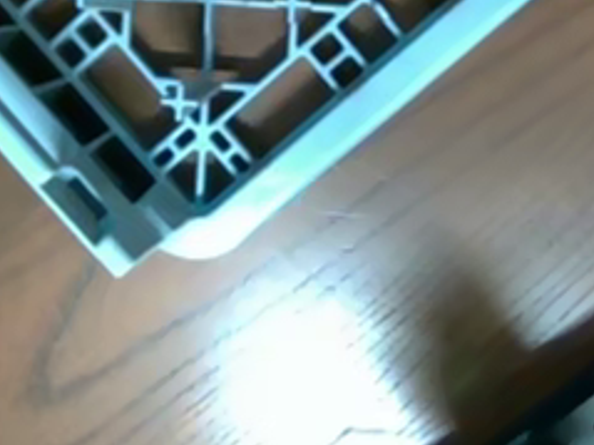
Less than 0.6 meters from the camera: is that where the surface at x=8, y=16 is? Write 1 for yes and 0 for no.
1
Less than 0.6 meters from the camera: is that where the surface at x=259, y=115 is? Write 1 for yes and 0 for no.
1
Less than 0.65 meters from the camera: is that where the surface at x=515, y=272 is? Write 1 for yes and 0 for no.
1
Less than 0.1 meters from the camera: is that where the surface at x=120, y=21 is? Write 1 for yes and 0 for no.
0
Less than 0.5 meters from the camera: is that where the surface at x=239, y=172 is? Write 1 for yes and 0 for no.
1
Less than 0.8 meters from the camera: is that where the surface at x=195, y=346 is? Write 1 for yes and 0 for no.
1
